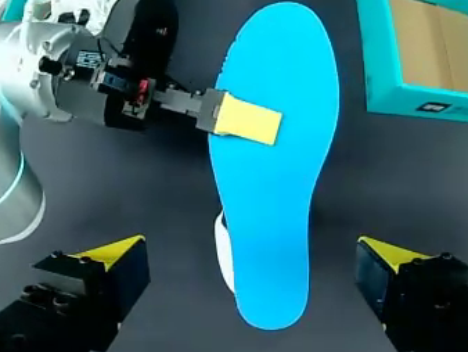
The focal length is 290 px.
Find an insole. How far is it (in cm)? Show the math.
Pixel: (279, 68)
Edge pixels: (211, 157), (321, 171)
Size in the image = √((321 - 211)² + (171 - 157)²) = 111 px
Actual size ≈ 7.6 cm
Depth = focal length × actual size / size in the image = 290 × 7.6 / 111 = 19.9 cm
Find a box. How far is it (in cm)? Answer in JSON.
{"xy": [423, 10], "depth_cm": 55.2}
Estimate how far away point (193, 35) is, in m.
0.554
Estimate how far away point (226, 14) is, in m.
0.561
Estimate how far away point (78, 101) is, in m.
0.195
